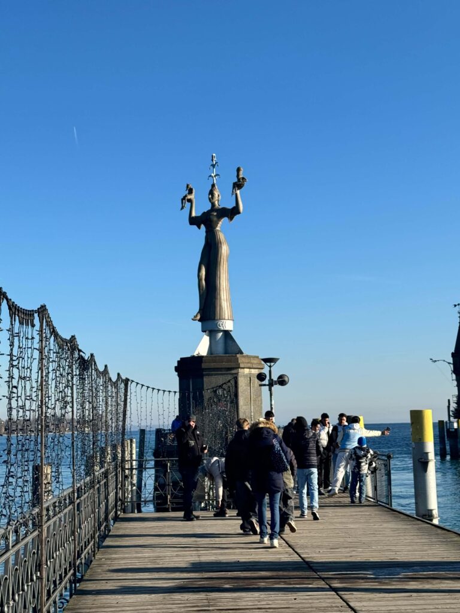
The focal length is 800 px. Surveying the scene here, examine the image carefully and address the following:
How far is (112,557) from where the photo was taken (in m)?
10.2

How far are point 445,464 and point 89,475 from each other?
65.8 m

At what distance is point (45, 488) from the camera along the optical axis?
564 inches

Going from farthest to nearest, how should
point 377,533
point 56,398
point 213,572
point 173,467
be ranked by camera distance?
1. point 173,467
2. point 377,533
3. point 213,572
4. point 56,398

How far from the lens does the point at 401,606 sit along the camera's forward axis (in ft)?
23.6

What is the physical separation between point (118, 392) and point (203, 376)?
12913mm

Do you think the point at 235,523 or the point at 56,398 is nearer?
the point at 56,398

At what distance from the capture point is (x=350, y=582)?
829cm

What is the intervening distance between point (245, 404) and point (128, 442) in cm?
469

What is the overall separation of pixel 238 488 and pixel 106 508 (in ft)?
7.35

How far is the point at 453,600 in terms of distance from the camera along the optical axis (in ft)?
24.0

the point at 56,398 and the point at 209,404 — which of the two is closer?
the point at 56,398

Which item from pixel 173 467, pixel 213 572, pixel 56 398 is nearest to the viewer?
pixel 56 398

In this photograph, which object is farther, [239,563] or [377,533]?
[377,533]

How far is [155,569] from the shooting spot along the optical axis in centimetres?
934

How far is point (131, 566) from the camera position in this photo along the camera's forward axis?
377 inches

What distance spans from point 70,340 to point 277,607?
3.39 meters

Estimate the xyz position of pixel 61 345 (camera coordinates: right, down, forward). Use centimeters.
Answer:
(-166, 39, 786)

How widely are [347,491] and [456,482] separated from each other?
3717cm

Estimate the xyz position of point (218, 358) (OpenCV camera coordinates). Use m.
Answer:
(-0.39, 1.83, 28.11)

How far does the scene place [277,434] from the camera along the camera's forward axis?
1095cm

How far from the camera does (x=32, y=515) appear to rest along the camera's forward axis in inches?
248

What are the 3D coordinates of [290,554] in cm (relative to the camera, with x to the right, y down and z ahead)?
(77, 315, 1012)
